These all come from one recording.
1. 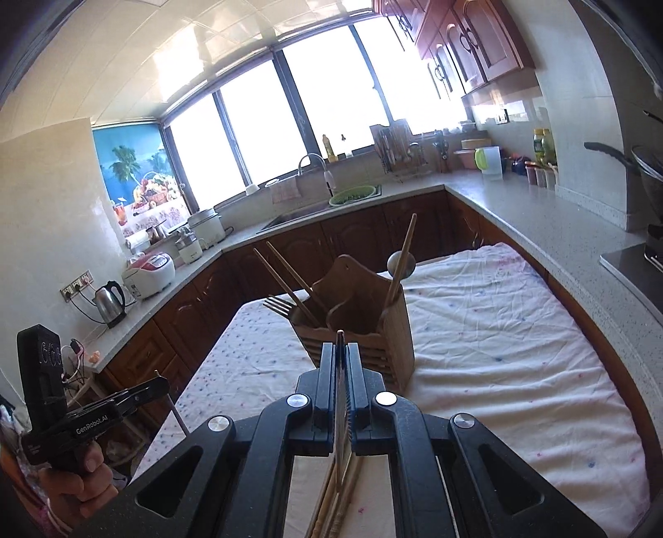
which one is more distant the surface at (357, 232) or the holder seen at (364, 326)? surface at (357, 232)
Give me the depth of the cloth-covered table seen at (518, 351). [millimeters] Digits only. 296
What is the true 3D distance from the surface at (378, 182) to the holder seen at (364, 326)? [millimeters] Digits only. 1578
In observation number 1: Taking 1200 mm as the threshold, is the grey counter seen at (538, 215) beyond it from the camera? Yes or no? no
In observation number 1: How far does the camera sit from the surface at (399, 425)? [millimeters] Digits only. 61
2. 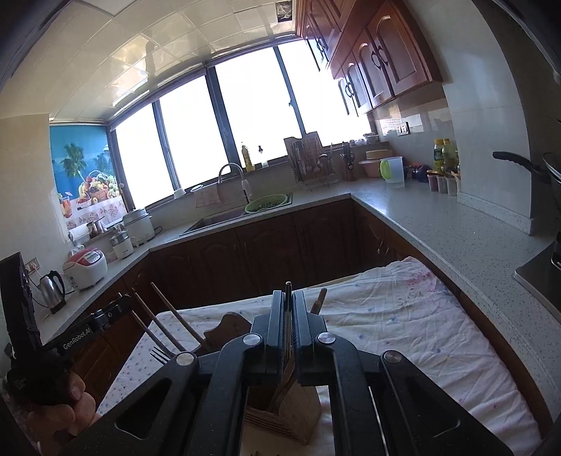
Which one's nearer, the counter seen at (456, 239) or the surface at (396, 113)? counter seen at (456, 239)
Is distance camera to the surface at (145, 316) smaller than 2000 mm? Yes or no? yes
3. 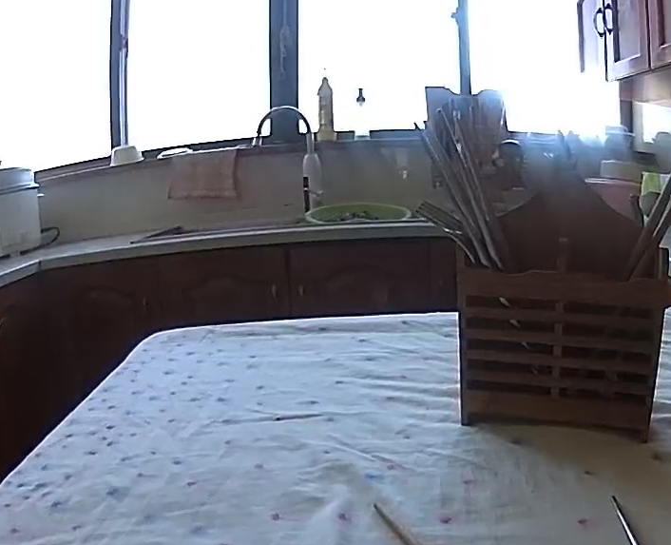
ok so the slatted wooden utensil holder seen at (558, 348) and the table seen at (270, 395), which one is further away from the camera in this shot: table
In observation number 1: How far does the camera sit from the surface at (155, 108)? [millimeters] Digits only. 1509
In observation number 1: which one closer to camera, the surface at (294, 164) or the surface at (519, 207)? surface at (519, 207)
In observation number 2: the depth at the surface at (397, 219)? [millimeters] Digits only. 633
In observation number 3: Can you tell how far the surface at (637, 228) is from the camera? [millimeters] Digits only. 400
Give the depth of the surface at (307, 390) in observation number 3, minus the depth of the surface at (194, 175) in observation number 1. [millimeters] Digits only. -1552
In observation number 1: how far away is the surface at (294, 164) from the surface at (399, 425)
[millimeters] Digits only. 2172
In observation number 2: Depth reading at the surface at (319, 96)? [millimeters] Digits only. 1595
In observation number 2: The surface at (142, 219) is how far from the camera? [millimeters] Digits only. 1581
